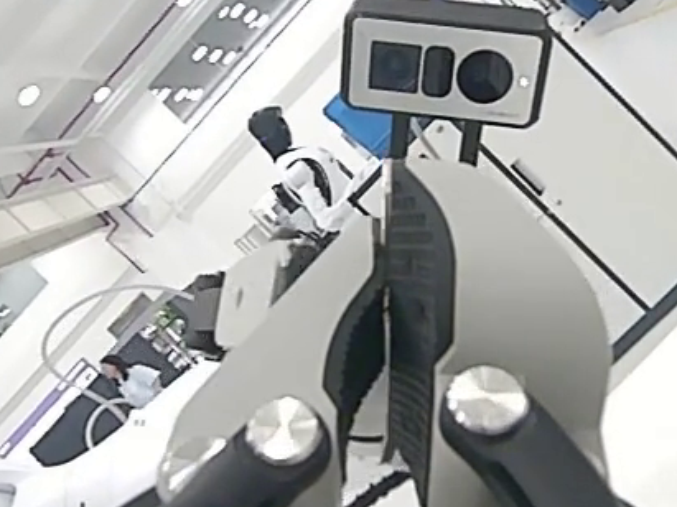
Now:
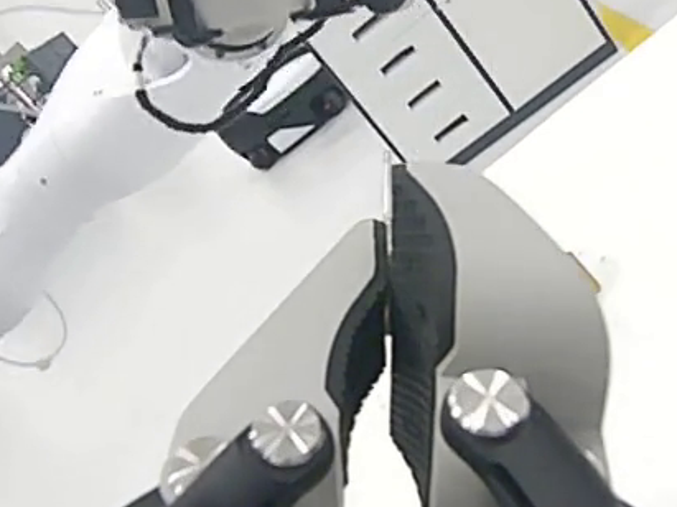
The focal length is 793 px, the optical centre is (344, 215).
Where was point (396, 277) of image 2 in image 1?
on the gripper
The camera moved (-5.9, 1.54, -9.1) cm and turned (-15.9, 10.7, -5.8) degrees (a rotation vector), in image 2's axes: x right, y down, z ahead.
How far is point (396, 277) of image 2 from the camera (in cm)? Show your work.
In image 1: it moves with the camera, so can't triangulate
Estimated depth ≈ 12.1 cm
